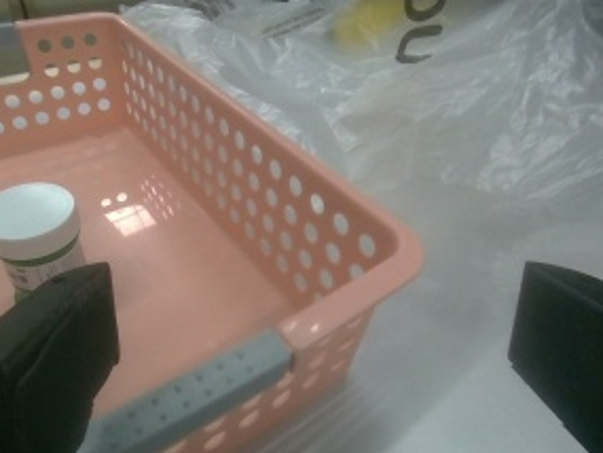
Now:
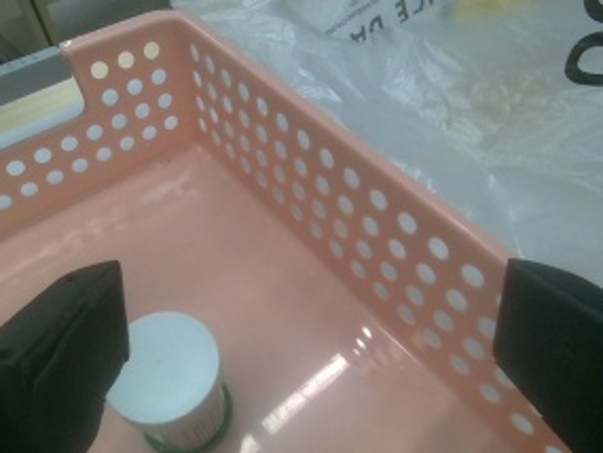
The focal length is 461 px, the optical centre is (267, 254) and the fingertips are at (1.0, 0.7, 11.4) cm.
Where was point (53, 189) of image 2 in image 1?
out of view
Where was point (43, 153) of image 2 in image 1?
out of view
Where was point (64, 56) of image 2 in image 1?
[15, 29]
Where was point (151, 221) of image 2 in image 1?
[73, 173]
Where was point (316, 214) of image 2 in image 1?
[207, 171]
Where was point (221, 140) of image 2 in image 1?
[146, 123]
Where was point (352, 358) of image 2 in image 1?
[206, 269]
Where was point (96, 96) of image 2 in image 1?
[40, 67]
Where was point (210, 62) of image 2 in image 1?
[140, 56]
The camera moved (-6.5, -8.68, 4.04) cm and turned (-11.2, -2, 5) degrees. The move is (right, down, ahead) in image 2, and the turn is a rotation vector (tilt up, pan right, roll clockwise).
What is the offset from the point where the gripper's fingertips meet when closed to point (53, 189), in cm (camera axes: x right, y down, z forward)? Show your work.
In image 1: out of view, so can't triangulate
Depth ≈ 26.0 cm
Right of the camera = (x - centre x) × depth / focal length = (53 - 267) × 26.0 / 461 = -12.1 cm
Down from the camera = (y - centre y) × depth / focal length = (189 - 254) × 26.0 / 461 = -3.7 cm
Offset = (right, down, depth) - fingertips = (-12.1, -3.7, 26.0) - (1.0, 0.7, 11.4) = (-13.1, -4.4, 14.6) cm
Between the fingers? no
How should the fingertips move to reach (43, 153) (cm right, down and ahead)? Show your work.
In image 1: out of view, so can't triangulate
Depth ≈ 24.4 cm
Right of the camera = (x - centre x) × depth / focal length = (43 - 267) × 24.4 / 461 = -11.9 cm
Down from the camera = (y - centre y) × depth / focal length = (153 - 254) × 24.4 / 461 = -5.3 cm
Offset = (right, down, depth) - fingertips = (-11.9, -5.3, 24.4) - (1.0, 0.7, 11.4) = (-12.9, -6.0, 13.0) cm
Between the fingers? no
